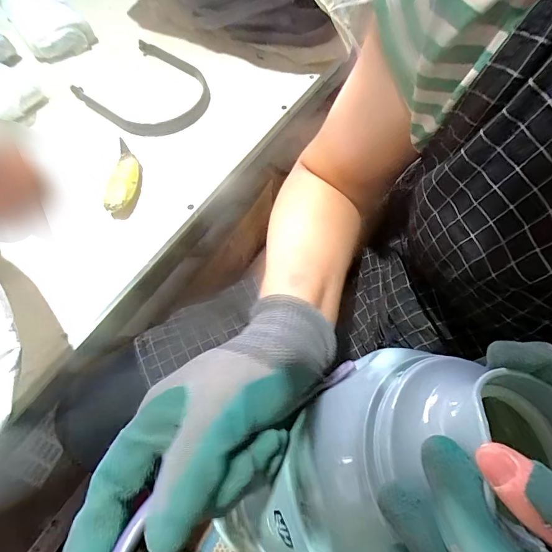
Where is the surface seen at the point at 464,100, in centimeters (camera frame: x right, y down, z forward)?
(10.6, -9.9, 20.3)

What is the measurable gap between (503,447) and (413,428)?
0.163 ft

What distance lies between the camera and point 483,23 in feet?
0.583

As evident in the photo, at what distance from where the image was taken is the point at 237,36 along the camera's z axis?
0.660 meters

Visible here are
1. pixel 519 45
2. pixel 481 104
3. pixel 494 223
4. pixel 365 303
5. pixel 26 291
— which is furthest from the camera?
pixel 26 291

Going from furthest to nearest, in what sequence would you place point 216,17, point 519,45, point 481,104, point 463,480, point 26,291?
point 216,17 → point 26,291 → point 481,104 → point 519,45 → point 463,480

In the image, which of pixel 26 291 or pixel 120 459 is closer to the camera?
pixel 120 459

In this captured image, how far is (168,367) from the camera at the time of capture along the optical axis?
0.375 metres

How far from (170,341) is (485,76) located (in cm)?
35.1

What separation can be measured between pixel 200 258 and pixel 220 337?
0.413 metres

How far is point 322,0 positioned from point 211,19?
21.7 centimetres

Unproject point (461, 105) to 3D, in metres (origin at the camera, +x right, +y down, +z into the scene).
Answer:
(0.106, -0.098, 0.207)

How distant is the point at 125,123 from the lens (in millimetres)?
560

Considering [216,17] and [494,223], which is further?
[216,17]

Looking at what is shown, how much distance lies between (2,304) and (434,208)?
1.261 feet

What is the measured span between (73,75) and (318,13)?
47.9 cm

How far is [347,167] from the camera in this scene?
33.4cm

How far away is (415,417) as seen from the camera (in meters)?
0.174

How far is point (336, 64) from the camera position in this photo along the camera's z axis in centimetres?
64.0

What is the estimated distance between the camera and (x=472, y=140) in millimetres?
210

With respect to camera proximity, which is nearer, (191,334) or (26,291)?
(191,334)

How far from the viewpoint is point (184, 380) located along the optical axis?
195 millimetres

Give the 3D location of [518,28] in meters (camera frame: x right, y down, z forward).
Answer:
(0.115, -0.117, 0.171)
